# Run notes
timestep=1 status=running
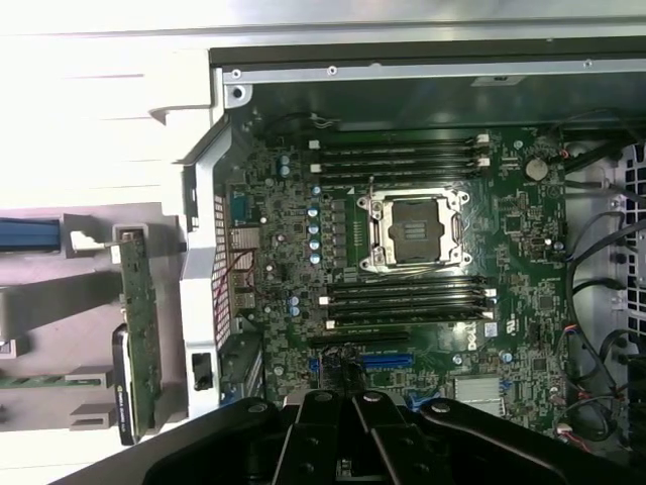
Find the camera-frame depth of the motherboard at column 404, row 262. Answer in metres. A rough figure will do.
0.36

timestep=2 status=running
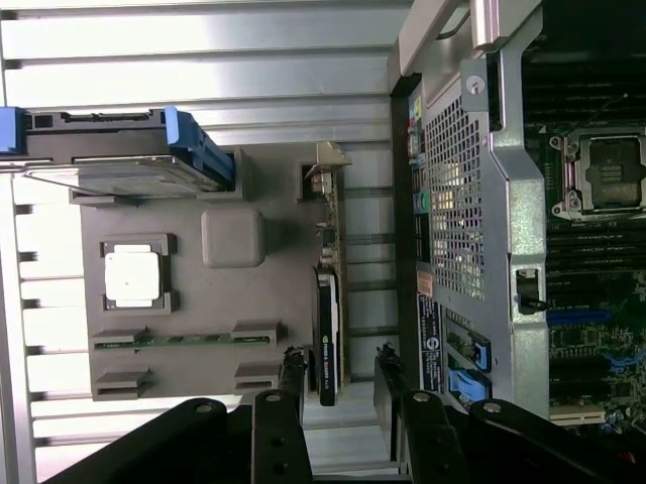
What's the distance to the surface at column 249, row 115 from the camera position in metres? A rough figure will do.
0.33

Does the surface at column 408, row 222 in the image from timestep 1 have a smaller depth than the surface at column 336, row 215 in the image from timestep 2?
Nope.

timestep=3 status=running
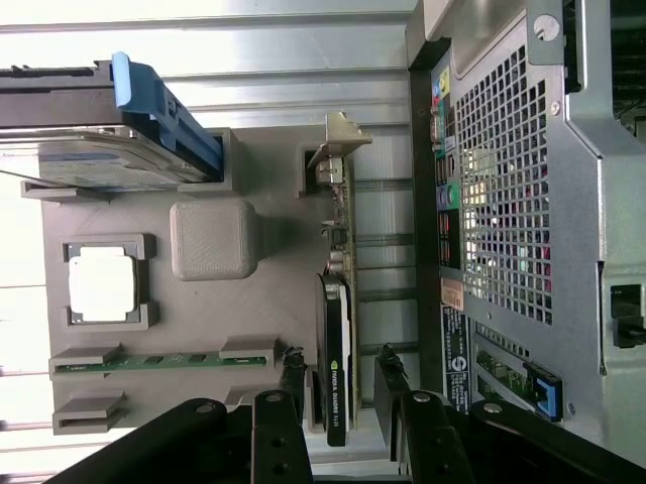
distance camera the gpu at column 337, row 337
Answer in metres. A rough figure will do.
0.21

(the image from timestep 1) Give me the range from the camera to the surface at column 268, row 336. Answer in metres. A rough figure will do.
0.36

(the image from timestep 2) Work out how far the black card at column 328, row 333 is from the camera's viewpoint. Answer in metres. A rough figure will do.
0.26

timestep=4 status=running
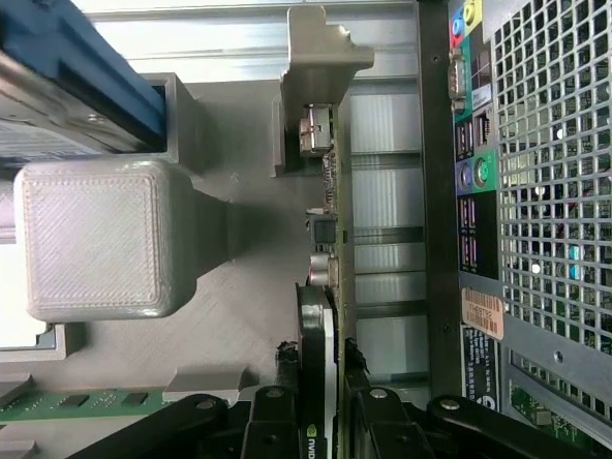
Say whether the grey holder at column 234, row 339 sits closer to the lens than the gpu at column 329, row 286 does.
Nope.

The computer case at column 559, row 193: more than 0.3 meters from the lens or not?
Nope.

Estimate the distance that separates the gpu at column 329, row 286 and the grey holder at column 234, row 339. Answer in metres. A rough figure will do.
0.09

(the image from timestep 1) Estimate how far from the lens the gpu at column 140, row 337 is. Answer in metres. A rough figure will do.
0.31

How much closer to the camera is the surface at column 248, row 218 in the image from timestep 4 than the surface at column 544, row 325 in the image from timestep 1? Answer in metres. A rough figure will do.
0.16

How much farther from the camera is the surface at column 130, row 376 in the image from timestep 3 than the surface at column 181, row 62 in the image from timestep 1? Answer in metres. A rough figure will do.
0.08

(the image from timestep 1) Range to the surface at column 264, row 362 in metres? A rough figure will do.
0.36

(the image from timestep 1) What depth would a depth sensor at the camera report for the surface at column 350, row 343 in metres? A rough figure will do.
0.36

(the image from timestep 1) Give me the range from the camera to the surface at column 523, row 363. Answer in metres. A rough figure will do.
0.37

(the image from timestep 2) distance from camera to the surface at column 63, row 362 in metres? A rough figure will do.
0.34

